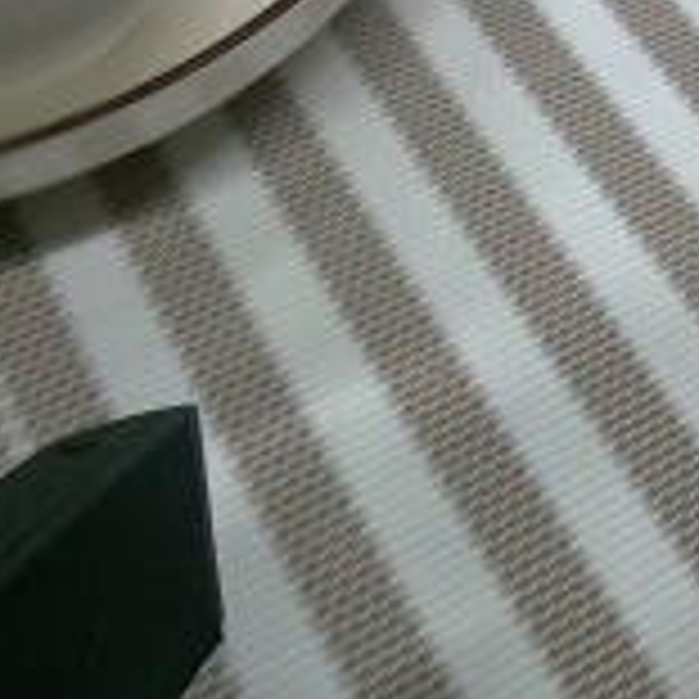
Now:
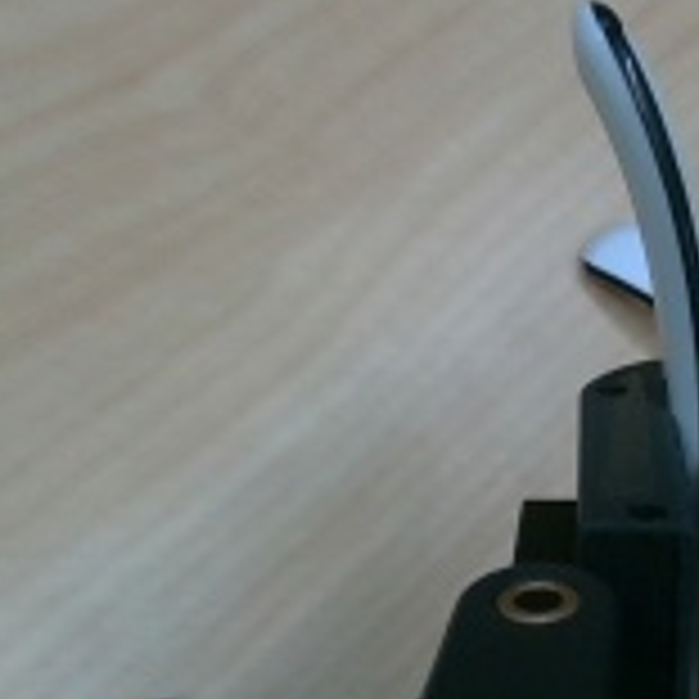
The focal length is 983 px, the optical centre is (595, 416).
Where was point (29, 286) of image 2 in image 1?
out of view
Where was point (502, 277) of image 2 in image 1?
out of view
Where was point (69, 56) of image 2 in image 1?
out of view
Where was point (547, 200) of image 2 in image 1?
out of view
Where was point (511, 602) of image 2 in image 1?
on the gripper
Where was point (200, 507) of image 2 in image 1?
out of view
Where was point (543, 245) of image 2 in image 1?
out of view
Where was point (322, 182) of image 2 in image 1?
out of view
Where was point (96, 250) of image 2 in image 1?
out of view
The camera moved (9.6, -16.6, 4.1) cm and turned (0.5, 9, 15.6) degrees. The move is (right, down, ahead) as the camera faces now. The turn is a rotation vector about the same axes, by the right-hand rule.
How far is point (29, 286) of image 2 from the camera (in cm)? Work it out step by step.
In image 1: out of view, so can't triangulate
Depth by eye: about 20.0 cm
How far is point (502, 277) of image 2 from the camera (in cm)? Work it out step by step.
In image 1: out of view, so can't triangulate
Depth by eye: about 21.1 cm
